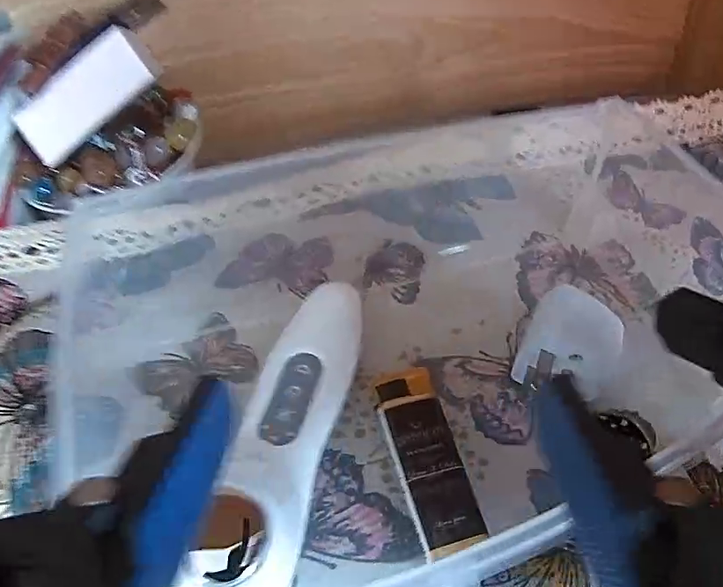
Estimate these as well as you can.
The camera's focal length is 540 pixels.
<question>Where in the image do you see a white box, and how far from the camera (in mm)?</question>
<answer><87, 99>, 224 mm</answer>
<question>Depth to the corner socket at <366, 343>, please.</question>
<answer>no corner socket in this image</answer>
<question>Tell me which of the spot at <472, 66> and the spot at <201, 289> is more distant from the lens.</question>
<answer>the spot at <472, 66></answer>
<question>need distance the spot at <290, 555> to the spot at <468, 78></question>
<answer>~334 mm</answer>
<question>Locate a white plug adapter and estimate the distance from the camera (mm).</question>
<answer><570, 332>, 190 mm</answer>
